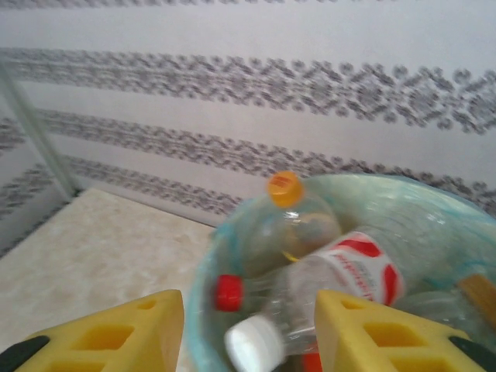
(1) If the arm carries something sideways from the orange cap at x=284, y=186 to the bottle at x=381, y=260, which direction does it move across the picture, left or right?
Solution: right
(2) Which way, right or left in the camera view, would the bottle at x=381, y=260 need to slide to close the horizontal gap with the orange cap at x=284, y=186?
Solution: left
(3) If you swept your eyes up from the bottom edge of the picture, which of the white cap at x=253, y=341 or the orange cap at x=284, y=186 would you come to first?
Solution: the white cap
